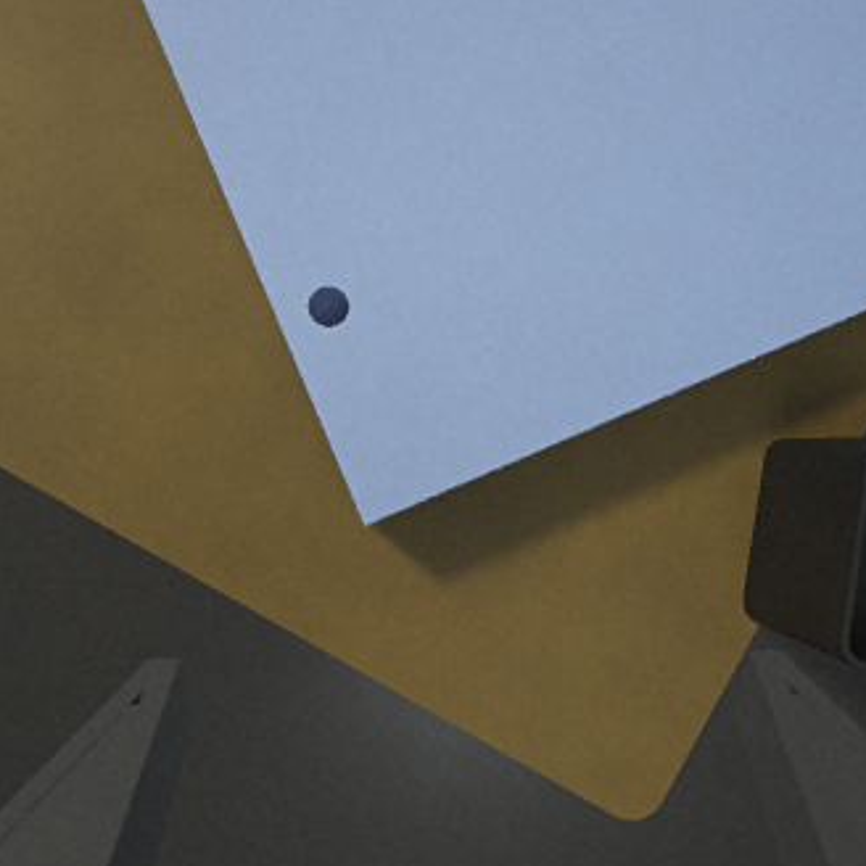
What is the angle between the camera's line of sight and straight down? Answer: 5°.
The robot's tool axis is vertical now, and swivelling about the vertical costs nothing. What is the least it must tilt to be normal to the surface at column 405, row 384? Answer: 0°.
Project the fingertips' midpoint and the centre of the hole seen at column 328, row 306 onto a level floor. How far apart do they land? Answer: 7.9 cm.
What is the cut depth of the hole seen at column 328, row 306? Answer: 1.6 cm.
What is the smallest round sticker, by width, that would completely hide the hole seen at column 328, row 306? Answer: 1.2 cm.
